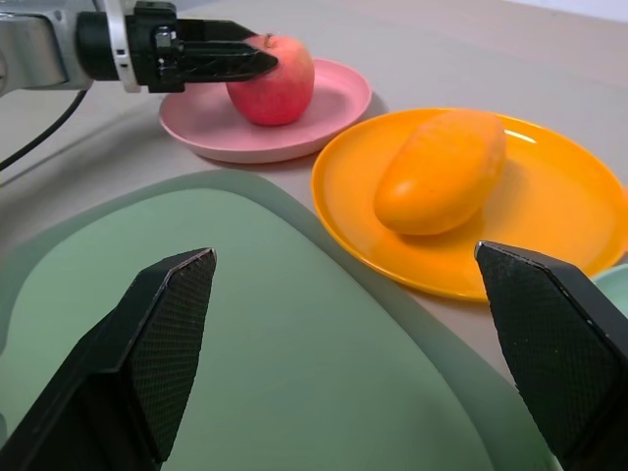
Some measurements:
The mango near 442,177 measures 6cm across.
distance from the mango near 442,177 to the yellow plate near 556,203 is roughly 10cm
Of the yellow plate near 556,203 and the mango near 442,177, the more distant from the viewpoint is the yellow plate.
